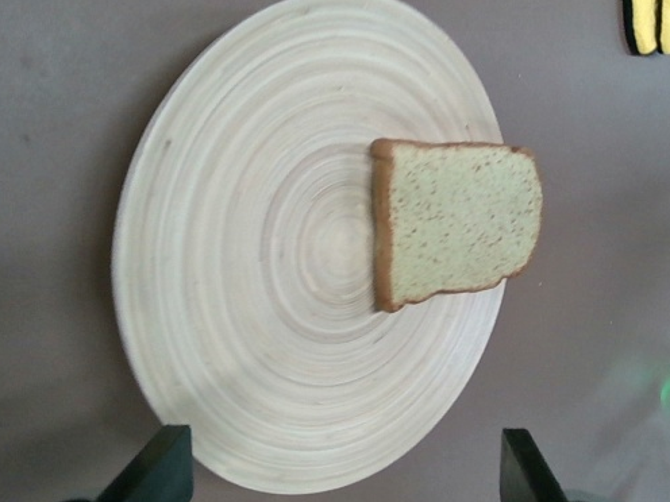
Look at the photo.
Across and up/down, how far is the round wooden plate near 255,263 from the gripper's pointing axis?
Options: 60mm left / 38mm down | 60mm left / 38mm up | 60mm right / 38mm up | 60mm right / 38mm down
60mm left / 38mm up
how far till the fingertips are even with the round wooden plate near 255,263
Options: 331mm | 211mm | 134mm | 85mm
134mm
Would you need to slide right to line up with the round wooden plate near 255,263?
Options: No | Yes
No
